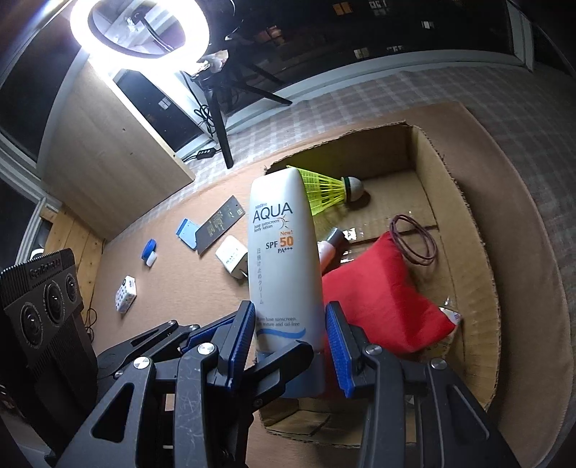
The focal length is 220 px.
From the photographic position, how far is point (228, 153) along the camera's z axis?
1.213ft

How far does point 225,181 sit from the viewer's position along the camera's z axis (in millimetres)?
370

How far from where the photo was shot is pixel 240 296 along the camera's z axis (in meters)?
0.255

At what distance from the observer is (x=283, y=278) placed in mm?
117

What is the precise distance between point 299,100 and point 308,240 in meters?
0.394

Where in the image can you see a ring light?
(136, 32)

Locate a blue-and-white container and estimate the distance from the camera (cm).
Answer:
(149, 252), 38.9 cm

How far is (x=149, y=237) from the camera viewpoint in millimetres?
447

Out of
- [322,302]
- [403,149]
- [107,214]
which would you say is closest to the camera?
[322,302]

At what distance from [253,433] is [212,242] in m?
0.264

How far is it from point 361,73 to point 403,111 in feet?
0.565

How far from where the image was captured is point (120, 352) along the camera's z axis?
102mm

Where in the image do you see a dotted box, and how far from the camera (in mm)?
(126,288), 370 mm

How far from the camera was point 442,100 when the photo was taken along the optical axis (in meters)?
0.221

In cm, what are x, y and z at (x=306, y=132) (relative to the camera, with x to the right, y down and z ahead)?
(3.0, -18.8, 32.3)

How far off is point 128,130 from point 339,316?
49.9 centimetres

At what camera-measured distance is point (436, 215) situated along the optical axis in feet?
0.571

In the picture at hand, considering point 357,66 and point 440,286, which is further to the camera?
point 357,66

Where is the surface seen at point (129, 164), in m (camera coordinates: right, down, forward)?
(-0.369, -0.196, 0.387)

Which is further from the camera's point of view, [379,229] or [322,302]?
[379,229]
